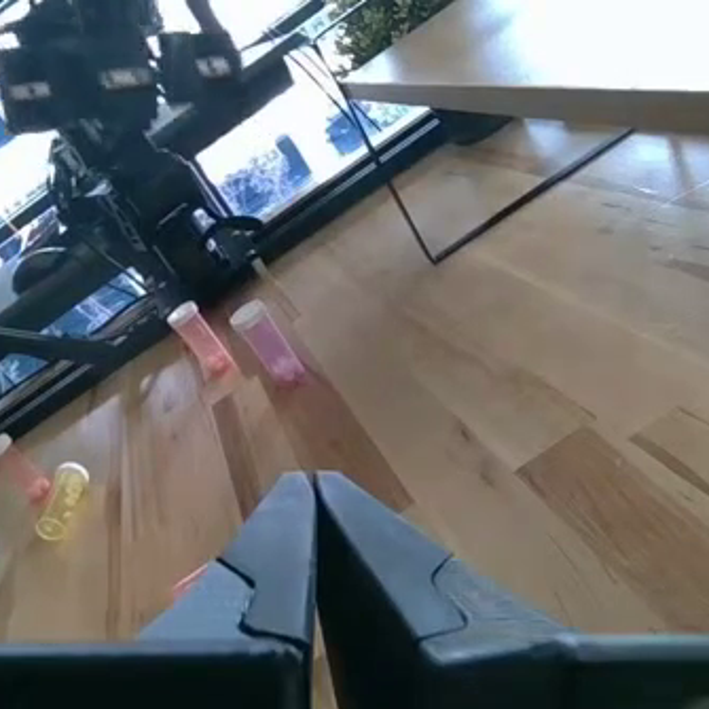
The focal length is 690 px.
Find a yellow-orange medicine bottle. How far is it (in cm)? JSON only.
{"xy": [68, 477], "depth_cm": 55.1}
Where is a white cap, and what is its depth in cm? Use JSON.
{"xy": [252, 314], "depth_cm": 54.8}
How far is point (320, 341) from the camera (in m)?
0.52
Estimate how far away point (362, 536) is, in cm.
8.2
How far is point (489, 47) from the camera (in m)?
0.31
